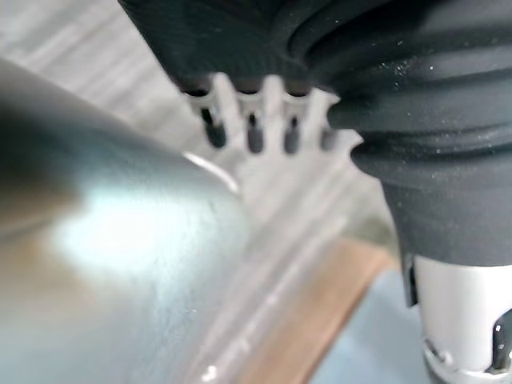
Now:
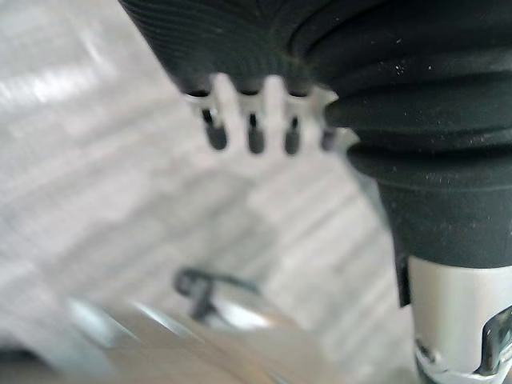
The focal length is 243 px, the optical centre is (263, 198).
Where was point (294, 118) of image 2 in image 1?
on the gripper
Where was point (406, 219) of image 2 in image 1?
on the gripper
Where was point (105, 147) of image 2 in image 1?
[74, 66]
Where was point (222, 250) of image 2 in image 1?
hidden
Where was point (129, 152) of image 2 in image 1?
[97, 66]
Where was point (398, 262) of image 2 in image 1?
on the gripper
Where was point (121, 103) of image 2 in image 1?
[72, 18]
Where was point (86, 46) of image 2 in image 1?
out of view
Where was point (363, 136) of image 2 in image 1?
on the gripper
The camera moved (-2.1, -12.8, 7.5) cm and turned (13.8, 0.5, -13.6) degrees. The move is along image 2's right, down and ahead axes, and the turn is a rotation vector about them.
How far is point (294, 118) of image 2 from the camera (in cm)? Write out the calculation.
Match in image 1: it moves with the camera, so can't triangulate
Depth by eye ≈ 16.2 cm
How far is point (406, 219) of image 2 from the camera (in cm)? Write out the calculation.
Match in image 1: it moves with the camera, so can't triangulate
Depth by eye ≈ 8.0 cm
